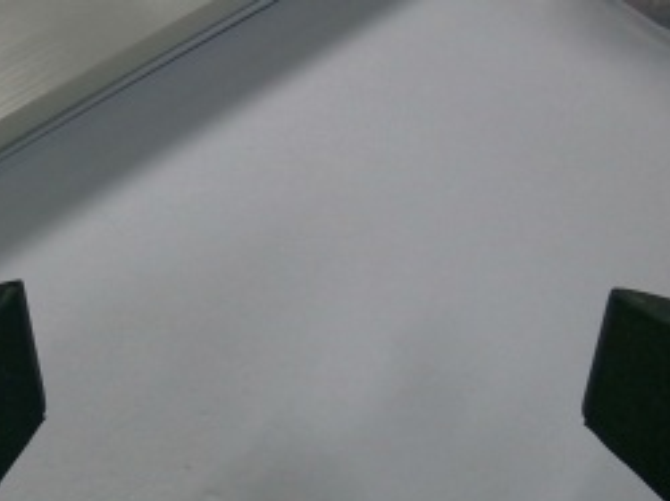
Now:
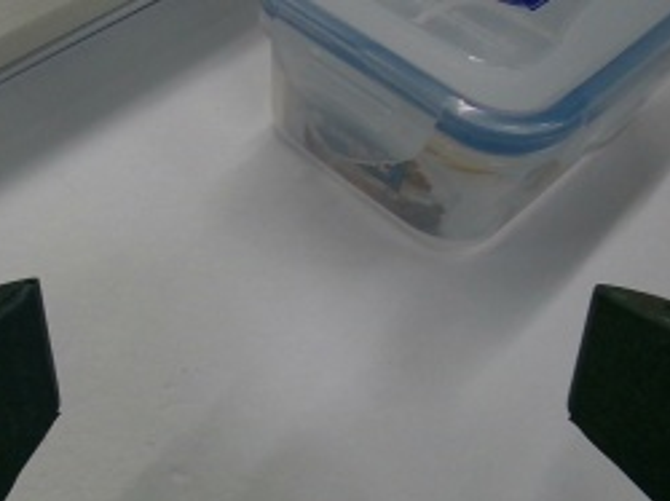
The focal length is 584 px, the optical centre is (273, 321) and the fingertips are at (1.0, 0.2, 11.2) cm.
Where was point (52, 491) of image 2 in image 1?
out of view
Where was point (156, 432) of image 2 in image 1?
[192, 456]
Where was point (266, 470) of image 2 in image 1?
[294, 488]
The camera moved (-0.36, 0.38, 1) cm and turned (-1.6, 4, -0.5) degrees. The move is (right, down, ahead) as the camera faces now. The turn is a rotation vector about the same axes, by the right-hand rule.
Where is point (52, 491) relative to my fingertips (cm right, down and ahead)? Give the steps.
Match in image 1: out of view, so can't triangulate
Estimated depth ≈ 12.8 cm
Right of the camera = (x - centre x) × depth / focal length = (52 - 273) × 12.8 / 584 = -4.8 cm
Down from the camera = (y - centre y) × depth / focal length = (491 - 321) × 12.8 / 584 = 3.7 cm
From the fingertips = (right, down, depth) - fingertips = (-4.8, 3.7, 12.8) - (1.0, 0.2, 11.2) = (-5.8, 3.5, 1.6) cm
Is that point where the fingertips would close? no
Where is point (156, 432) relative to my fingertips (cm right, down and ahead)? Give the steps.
Match in image 1: (192, 456)
Lens distortion: small
With the camera's turn undone = (192, 456) rotated by (1.6, -4, 0.5) degrees = (149, 440)
Disparity in y = 440 - 432 = 8 px, too small to triangulate
Estimated depth ≈ 13.6 cm
Right of the camera = (x - centre x) × depth / focal length = (156 - 273) × 13.6 / 584 = -2.7 cm
Down from the camera = (y - centre y) × depth / focal length = (432 - 321) × 13.6 / 584 = 2.6 cm
From the fingertips = (right, down, depth) - fingertips = (-2.7, 2.6, 13.6) - (1.0, 0.2, 11.2) = (-3.7, 2.4, 2.4) cm
Is that point where the fingertips would close? no
